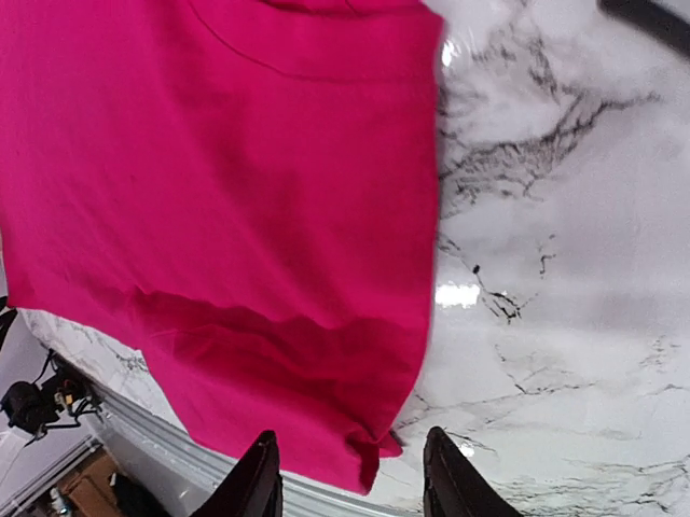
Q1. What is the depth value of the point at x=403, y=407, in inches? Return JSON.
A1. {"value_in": 5.9}

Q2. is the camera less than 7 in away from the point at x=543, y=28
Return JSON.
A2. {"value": true}

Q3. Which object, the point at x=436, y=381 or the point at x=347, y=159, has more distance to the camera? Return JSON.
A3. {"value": "point at x=436, y=381"}

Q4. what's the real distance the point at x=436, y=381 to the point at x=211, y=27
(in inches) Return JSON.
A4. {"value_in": 6.4}

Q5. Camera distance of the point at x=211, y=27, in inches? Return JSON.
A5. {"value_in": 4.5}

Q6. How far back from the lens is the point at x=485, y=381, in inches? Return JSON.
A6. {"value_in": 5.0}

